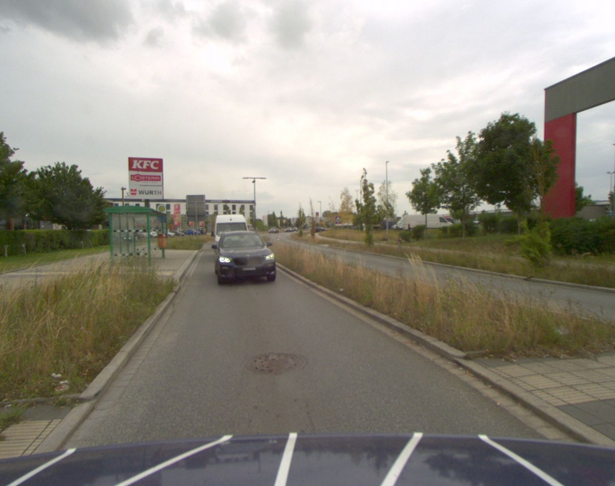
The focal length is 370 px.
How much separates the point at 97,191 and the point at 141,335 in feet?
87.5

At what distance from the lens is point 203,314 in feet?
26.3

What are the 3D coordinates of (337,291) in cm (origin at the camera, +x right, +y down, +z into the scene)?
(71, 121, 919)

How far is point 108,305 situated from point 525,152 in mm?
22471

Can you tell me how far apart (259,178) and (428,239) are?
60.7ft

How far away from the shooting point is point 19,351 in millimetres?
3898

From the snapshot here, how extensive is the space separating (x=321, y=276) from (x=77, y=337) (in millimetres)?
6763

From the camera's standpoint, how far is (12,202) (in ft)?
55.4

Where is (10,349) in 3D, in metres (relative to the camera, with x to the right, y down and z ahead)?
(-3.82, 1.36, 4.56)

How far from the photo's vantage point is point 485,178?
22412 millimetres

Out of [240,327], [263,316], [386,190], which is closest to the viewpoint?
[240,327]

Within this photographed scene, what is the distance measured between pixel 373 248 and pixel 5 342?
71.7 ft

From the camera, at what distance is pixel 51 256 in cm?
1984

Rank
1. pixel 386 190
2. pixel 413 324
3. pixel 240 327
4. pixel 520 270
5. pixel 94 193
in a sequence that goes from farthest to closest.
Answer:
1. pixel 386 190
2. pixel 94 193
3. pixel 520 270
4. pixel 240 327
5. pixel 413 324

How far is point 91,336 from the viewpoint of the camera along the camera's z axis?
5.14 meters

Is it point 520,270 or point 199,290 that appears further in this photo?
point 520,270

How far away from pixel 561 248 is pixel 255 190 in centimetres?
2822

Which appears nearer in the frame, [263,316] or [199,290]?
[263,316]

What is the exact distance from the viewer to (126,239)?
58.6ft

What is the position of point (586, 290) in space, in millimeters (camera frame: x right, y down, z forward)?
(7629, 1306, 10456)

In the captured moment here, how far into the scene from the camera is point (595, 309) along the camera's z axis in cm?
805

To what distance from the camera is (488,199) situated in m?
24.1

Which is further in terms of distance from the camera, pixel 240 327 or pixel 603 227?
pixel 603 227
